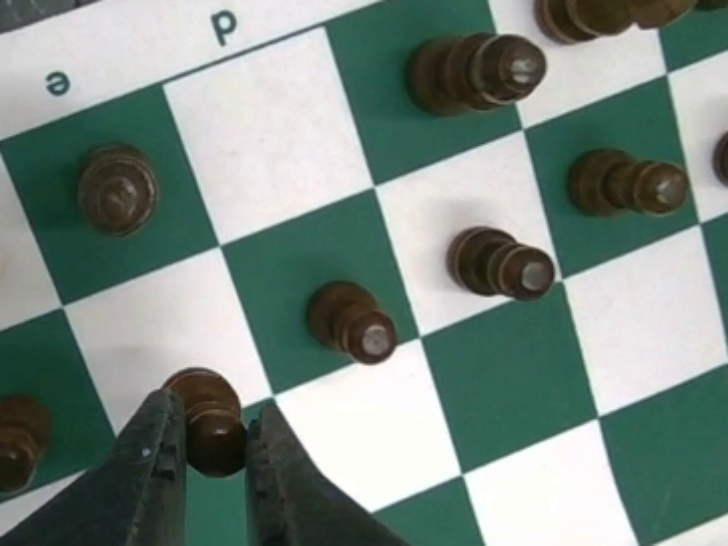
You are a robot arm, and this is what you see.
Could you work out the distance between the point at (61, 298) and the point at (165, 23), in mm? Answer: 62mm.
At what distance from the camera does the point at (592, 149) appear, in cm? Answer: 21.2cm.
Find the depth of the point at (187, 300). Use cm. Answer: 18.9cm.
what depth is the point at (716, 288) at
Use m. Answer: 0.227m.
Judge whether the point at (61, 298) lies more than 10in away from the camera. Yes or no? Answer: No.
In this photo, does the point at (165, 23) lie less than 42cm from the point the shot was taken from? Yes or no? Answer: Yes.
